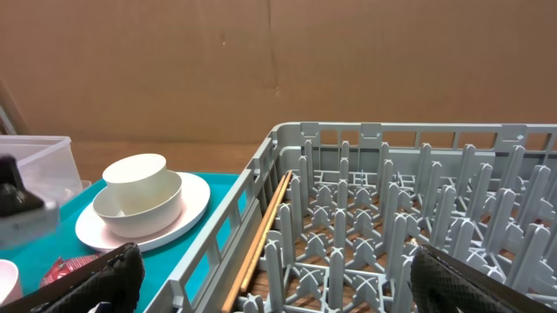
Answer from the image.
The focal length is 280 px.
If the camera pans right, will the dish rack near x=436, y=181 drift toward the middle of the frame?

yes

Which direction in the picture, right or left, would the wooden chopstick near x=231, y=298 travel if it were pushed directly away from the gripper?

left

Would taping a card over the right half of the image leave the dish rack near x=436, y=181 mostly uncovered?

no

